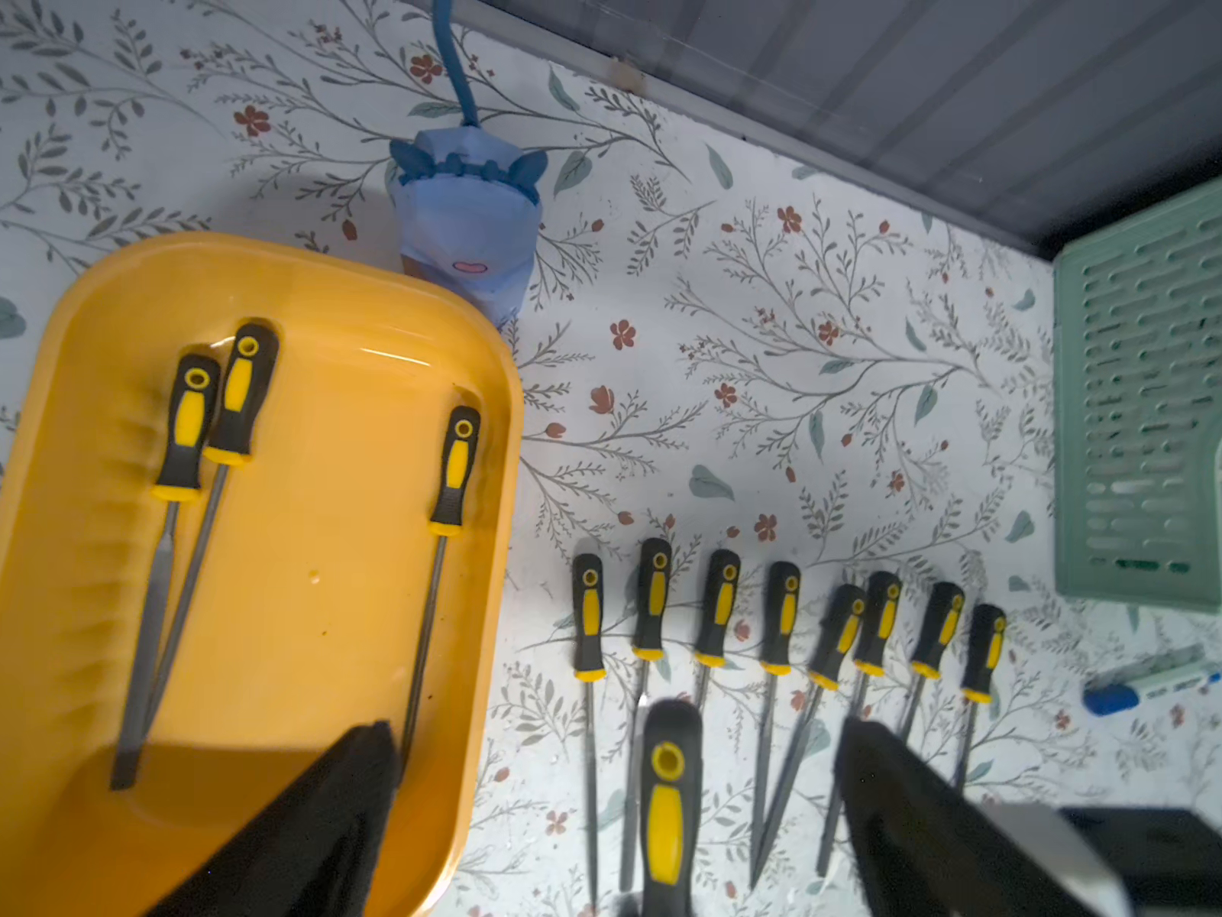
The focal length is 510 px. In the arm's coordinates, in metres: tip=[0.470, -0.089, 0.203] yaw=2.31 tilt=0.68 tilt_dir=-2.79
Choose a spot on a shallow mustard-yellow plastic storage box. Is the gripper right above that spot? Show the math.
Shallow mustard-yellow plastic storage box: pixel (296, 654)
Where the gripper would land: (507, 615)
Gap right in the picture ≈ -0.097 m
Gap up in the picture ≈ -0.012 m
Picture right, in the arm's axes = (cos(yaw), sin(yaw)) = (cos(2.31), sin(2.31)) = (-0.674, 0.739)
Picture up, in the arm's axes = (-sin(yaw), cos(yaw)) = (-0.739, -0.674)
Move = gap right * picture right + gap up * picture up = -0.097 * (-0.674, 0.739) + (-0.012) * (-0.739, -0.674) = (0.074, -0.064) m
New position = tip + move = (0.470, -0.089) + (0.074, -0.064) = (0.544, -0.153) m
Length of the move = sqrt(0.074^2 + (-0.064)^2) = 0.098 m
Lined up (within 0.02 m)? 0.098 >= 0.02, so no
